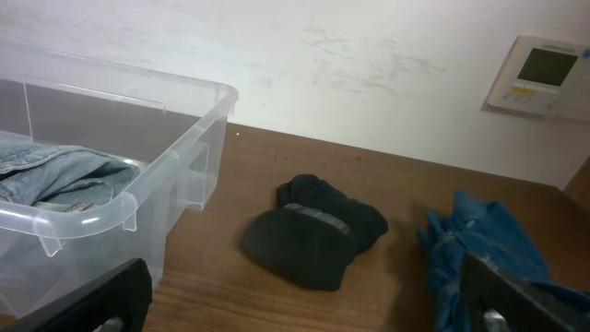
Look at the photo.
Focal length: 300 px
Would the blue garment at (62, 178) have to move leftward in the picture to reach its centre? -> No.
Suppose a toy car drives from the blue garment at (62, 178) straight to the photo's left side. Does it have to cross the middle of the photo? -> No.
